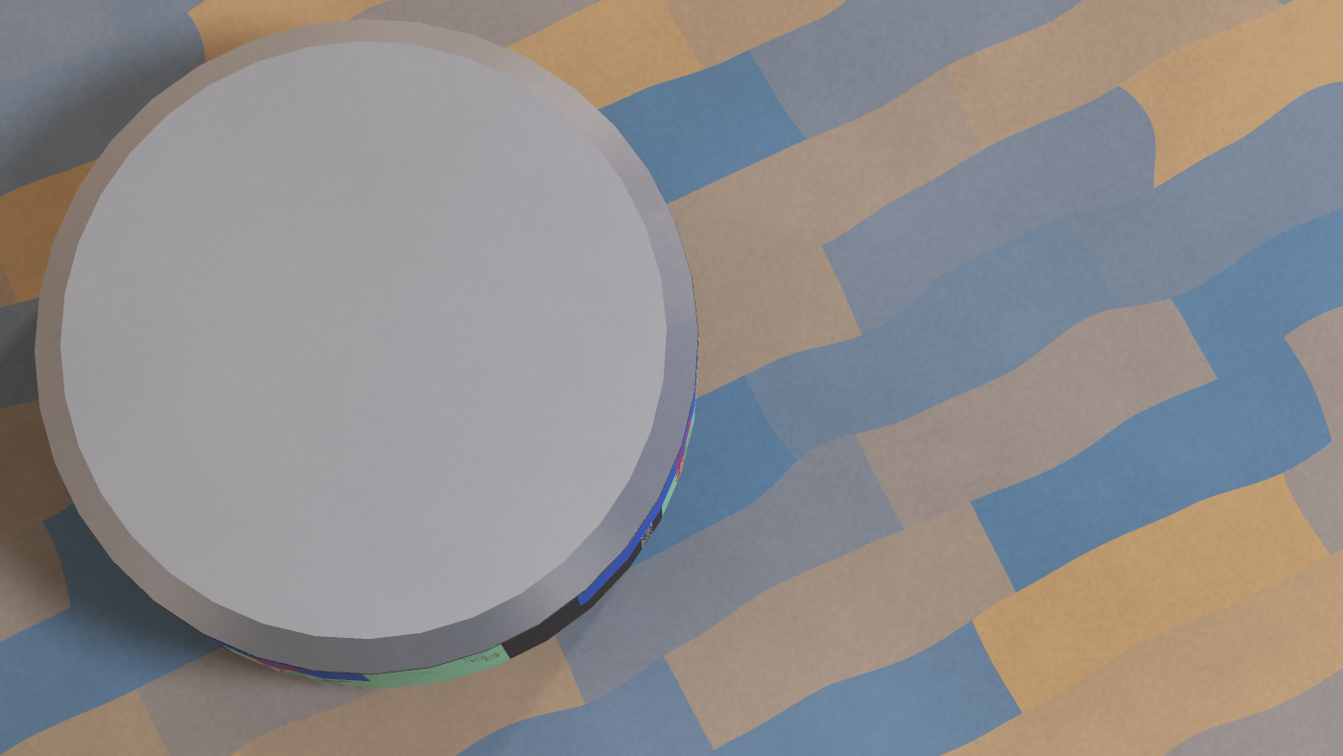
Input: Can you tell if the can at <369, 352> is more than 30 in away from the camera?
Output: No.
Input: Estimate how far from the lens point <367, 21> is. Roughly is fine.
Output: 18 in.
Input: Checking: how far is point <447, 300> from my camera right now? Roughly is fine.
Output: 17 in.
